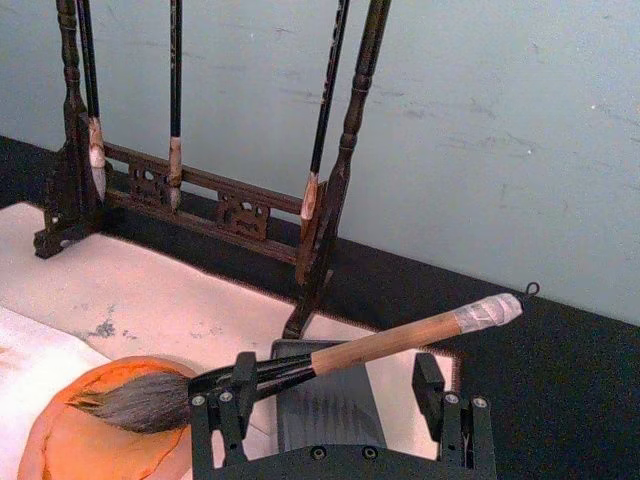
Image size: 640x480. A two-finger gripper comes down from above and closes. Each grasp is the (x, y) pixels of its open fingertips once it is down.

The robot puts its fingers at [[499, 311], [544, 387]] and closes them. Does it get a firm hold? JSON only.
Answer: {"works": false, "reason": "slips"}

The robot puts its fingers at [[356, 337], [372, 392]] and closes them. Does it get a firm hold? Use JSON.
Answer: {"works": true}

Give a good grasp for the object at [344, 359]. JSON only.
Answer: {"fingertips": [[373, 399], [383, 326]]}

